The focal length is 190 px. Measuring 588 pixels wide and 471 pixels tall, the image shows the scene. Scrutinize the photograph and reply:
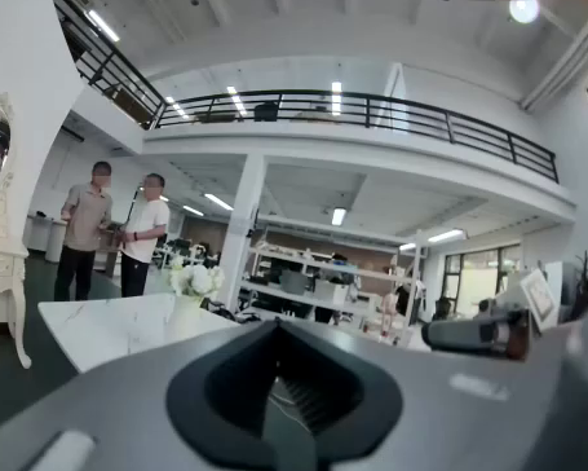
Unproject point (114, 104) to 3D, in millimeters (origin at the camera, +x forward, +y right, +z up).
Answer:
(2095, -3016, 2252)

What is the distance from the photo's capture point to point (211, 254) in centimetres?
603.2

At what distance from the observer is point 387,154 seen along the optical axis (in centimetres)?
218.5

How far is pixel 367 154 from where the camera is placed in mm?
2213

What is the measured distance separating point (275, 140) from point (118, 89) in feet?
10.049

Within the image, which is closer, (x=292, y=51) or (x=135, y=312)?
(x=135, y=312)

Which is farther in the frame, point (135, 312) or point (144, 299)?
point (144, 299)

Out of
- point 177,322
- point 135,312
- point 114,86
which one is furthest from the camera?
point 114,86

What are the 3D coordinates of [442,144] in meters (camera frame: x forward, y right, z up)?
(2.055, 1.920, 1.128)

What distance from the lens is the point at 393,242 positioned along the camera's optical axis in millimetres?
2279

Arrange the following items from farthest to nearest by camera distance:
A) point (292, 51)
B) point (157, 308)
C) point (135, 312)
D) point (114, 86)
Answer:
point (292, 51)
point (114, 86)
point (157, 308)
point (135, 312)

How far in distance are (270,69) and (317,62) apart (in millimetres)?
1345

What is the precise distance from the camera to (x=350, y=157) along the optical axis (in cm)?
223.2

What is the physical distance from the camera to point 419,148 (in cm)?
207.6

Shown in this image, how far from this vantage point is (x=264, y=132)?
2324mm

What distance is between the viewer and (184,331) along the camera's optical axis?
41.8 cm

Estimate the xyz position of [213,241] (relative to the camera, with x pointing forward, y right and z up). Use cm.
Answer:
(606.0, -262.5, -20.4)

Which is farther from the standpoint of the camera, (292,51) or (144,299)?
(292,51)

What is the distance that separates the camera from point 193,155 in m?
2.594

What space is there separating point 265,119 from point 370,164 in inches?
69.28

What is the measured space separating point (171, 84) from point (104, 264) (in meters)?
6.149

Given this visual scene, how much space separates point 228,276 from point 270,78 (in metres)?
5.822

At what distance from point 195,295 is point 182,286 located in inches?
1.51
